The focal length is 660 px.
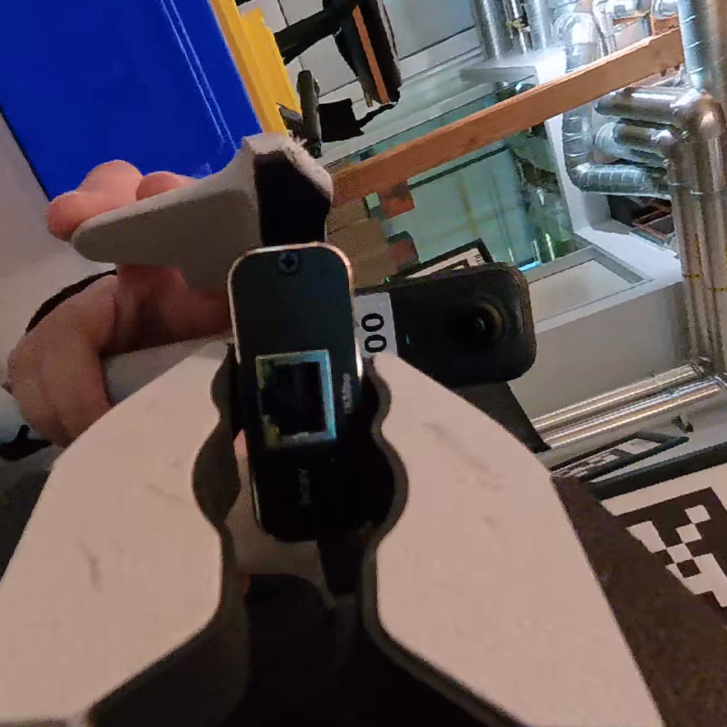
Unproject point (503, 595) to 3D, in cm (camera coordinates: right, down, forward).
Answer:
(1.5, 2.7, 7.5)

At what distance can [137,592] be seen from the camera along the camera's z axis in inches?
2.79

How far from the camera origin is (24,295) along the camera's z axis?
0.968ft

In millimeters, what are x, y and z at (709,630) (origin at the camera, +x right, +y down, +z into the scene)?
(36, 29, 73)

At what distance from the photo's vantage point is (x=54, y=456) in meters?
0.260

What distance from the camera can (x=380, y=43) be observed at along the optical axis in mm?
2778

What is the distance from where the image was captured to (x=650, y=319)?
4.375 metres

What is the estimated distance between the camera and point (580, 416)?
14.336 feet

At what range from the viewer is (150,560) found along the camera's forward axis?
0.075 metres

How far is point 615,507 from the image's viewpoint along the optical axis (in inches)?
31.88

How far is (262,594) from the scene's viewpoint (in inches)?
14.93

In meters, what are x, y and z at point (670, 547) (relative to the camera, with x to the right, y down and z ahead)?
(0.334, 0.212, 0.757)
